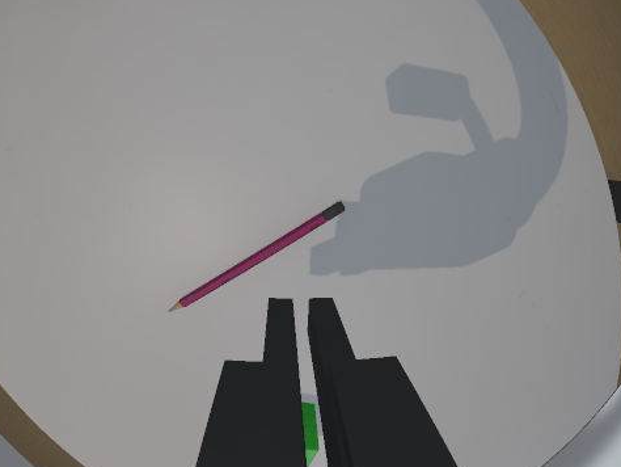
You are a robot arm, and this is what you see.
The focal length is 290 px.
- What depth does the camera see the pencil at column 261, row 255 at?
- 182 millimetres
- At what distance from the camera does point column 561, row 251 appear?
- 211 millimetres
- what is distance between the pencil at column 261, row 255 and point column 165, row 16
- 183 millimetres
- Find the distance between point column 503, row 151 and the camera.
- 186 millimetres
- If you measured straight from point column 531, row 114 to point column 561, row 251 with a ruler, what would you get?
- 131 millimetres
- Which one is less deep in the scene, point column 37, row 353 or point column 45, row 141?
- Point column 45, row 141
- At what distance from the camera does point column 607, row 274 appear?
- 229 millimetres
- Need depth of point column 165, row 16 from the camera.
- 146 millimetres
